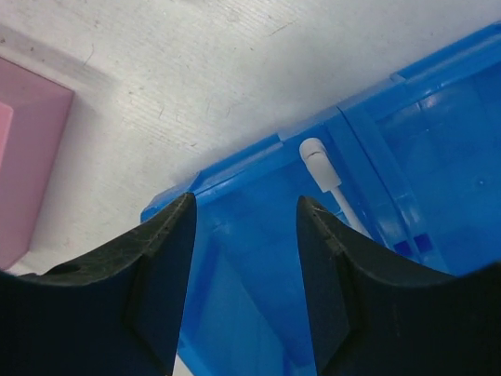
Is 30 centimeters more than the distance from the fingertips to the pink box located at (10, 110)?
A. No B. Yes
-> B
